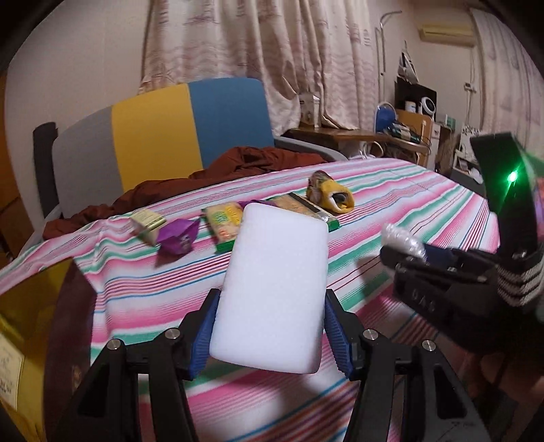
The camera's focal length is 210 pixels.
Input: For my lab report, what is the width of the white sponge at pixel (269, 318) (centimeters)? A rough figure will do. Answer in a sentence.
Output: The width of the white sponge at pixel (269, 318) is 5 cm.
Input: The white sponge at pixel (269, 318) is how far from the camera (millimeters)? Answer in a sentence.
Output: From the lens, the white sponge at pixel (269, 318) is about 94 mm away.
